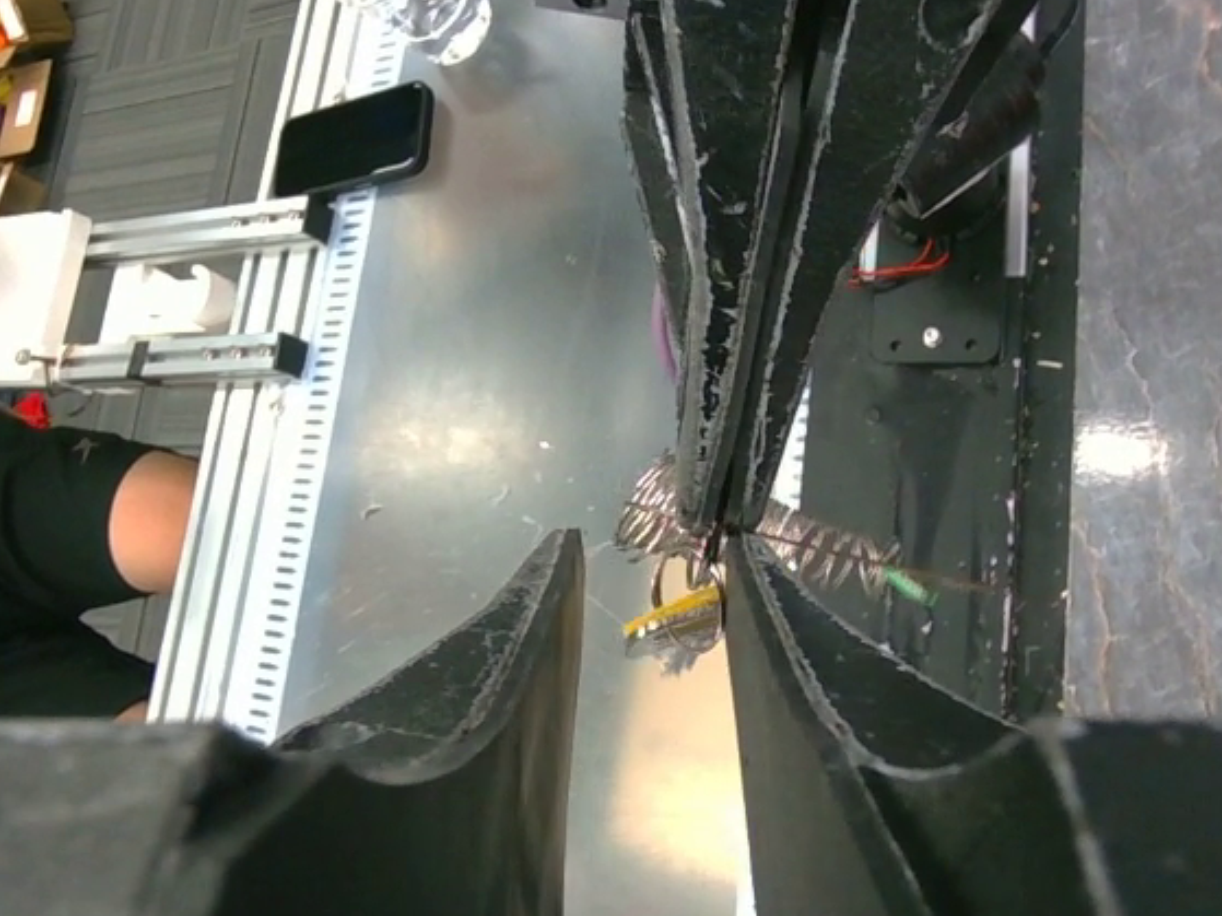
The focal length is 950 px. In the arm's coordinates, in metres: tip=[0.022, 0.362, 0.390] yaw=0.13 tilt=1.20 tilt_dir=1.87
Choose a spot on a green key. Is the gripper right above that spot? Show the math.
Green key: at (910, 589)
Where the gripper would land: (939, 661)
Error right in the image ≈ -0.012 m
Error up in the image ≈ 0.038 m
Image right, in the arm's axes = (cos(yaw), sin(yaw)) = (cos(0.13), sin(0.13)) = (0.992, 0.130)
Image up, in the arm's axes = (-sin(yaw), cos(yaw)) = (-0.130, 0.992)
Move = error right × image right + error up × image up = -0.012 × (0.992, 0.130) + 0.038 × (-0.130, 0.992) = (-0.017, 0.036) m
Goal = tip + move = (0.022, 0.362) + (-0.017, 0.036) = (0.005, 0.398) m
Length of the move = √((-0.017)² + 0.036²) = 0.040 m
Lined up (within 0.02 m)? 0.040 ≥ 0.02, so no
